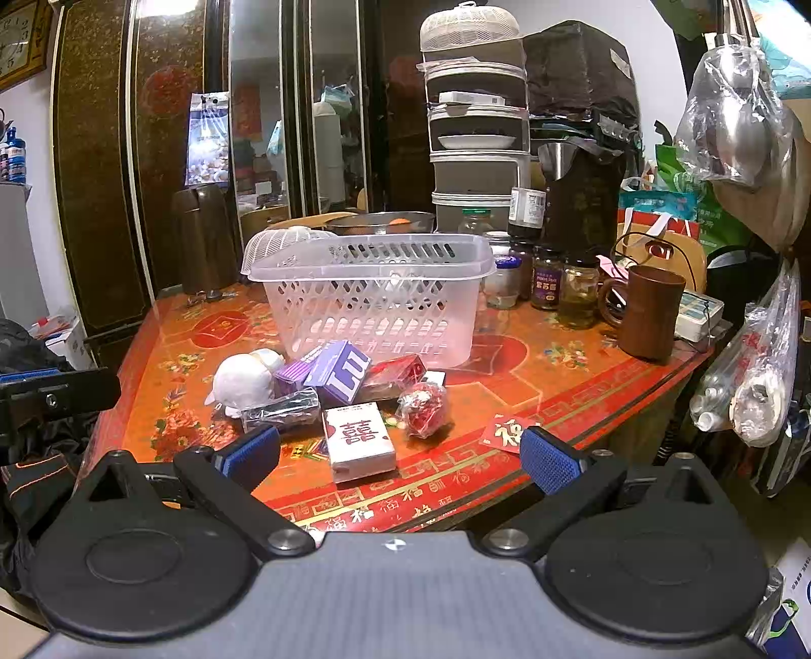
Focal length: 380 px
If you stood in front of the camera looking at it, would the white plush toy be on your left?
no
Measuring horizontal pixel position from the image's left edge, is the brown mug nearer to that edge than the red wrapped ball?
no
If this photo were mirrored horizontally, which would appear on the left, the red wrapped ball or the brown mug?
the brown mug
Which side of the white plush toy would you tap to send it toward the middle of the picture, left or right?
left
